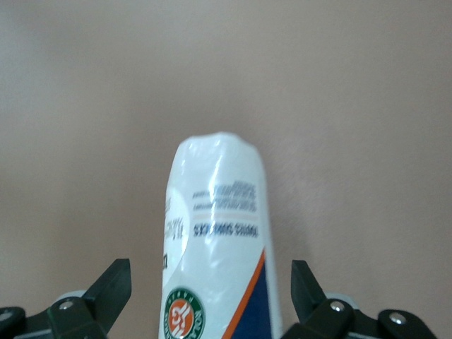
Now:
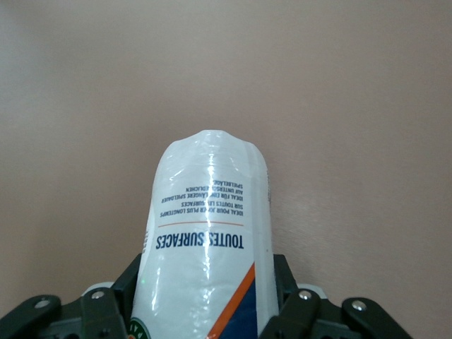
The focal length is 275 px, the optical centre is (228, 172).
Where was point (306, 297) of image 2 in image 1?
on the gripper
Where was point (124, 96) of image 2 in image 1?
[117, 92]
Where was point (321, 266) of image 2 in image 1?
[294, 245]
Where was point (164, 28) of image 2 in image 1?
[148, 13]
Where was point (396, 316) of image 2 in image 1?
[350, 281]
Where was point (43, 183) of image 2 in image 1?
[56, 182]
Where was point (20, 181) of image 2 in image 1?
[36, 181]
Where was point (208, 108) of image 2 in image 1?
[196, 102]
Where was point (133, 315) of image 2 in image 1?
on the gripper
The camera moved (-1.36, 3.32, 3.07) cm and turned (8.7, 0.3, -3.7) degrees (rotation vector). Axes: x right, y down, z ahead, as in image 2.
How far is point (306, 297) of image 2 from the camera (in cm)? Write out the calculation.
Same point in image 1: it moves with the camera, so can't triangulate
Estimated depth ≈ 10.9 cm
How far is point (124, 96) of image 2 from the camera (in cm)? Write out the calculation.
Same point in image 1: (117, 92)
Lens distortion: small
With the camera's turn undone = (117, 92) rotated by (-8.7, -0.3, 3.7) degrees = (123, 129)
Parallax in y = 129 − 96 = 33 px
Pixels from centre = 129 − 172 = -43 px
Depth = (focal length × move down − pixels from centre × move ahead) / parallax = (275 × 3.32 − (-43) × 3.07) / 33 = (913 − (-132.01)) / 33 = 1045.01 / 33 = 31.7 cm
